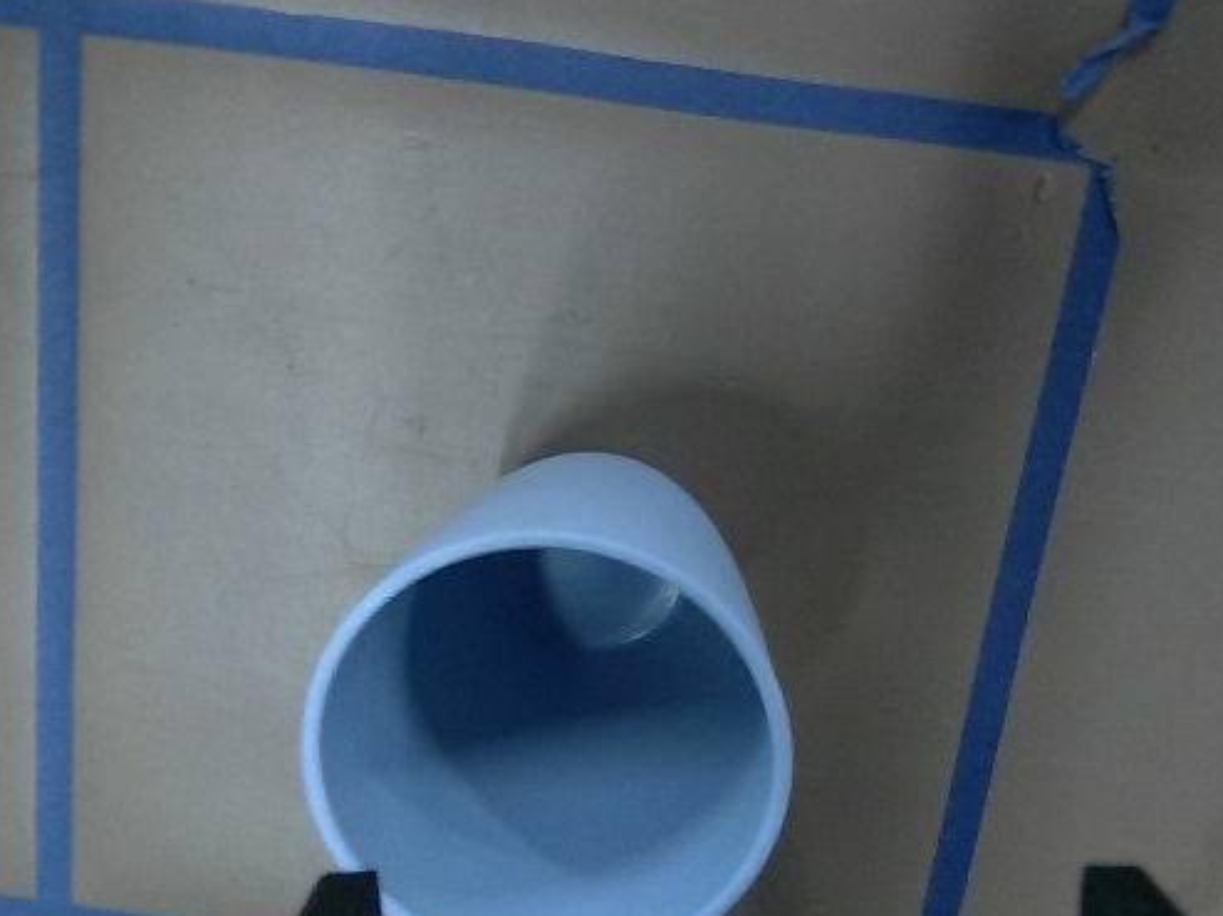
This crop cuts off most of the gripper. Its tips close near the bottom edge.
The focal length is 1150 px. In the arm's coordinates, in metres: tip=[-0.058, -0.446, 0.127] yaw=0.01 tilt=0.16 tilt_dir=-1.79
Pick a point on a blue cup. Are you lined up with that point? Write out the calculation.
Blue cup: pixel (545, 736)
Spot straight below the gripper: (715, 567)
Gap right in the picture ≈ -0.039 m
Gap up in the picture ≈ -0.027 m
Picture right, in the arm's axes = (cos(yaw), sin(yaw)) = (cos(0.01), sin(0.01)) = (1.000, 0.010)
Picture up, in the arm's axes = (-sin(yaw), cos(yaw)) = (-0.010, 1.000)
Move = gap right * picture right + gap up * picture up = -0.039 * (1.000, 0.010) + (-0.027) * (-0.010, 1.000) = (-0.039, -0.027) m
Goal = tip + move = (-0.058, -0.446) + (-0.039, -0.027) = (-0.097, -0.473) m
Length of the move = sqrt((-0.039)^2 + (-0.027)^2) = 0.047 m
Lined up (within 0.02 m)? 0.047 >= 0.02, so no
